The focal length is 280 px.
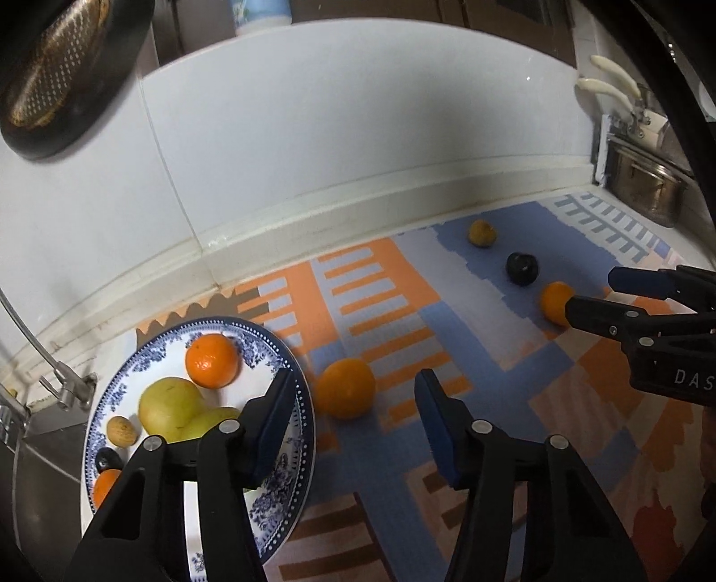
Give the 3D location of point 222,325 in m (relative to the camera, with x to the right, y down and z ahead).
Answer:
(-0.110, 0.018, 0.210)

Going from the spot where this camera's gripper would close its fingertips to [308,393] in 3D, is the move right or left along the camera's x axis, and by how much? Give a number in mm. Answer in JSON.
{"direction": "left", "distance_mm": 26}

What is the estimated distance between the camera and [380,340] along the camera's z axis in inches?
7.52

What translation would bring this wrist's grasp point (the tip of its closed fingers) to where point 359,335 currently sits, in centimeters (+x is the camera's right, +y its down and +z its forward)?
(0.3, -1.2, 6.8)

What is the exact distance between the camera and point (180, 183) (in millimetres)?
209

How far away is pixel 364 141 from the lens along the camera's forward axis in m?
0.25

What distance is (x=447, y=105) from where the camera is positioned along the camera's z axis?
24.3 centimetres

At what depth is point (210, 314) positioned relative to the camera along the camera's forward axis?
0.774 ft

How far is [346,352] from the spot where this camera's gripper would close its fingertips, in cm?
5.8

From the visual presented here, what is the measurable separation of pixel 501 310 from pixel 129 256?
0.37m

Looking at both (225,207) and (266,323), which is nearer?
(266,323)

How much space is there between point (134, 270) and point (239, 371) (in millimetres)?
197

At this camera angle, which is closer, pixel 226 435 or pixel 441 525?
pixel 226 435

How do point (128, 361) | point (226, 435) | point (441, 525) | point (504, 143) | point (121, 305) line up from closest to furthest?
point (226, 435) → point (441, 525) → point (128, 361) → point (121, 305) → point (504, 143)

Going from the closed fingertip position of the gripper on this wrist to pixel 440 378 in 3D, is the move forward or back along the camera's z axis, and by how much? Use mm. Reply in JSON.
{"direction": "forward", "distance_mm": 30}

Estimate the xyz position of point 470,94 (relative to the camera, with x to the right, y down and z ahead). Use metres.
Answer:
(0.139, -0.252, 0.238)

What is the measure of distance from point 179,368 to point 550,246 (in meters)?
0.38

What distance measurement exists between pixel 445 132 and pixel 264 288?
0.27 meters

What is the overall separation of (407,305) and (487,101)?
290 mm

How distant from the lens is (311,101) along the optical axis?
206 millimetres

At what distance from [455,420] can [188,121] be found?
11.46 inches

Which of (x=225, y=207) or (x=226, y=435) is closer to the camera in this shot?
(x=226, y=435)

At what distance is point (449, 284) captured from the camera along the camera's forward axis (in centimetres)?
22.2

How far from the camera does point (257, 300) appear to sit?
24.4 cm

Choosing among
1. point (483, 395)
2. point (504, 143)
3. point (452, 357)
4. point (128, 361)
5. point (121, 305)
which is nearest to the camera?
point (483, 395)

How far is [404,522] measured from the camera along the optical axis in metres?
0.10

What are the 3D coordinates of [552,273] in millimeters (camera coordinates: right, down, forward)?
(187, -29, 211)
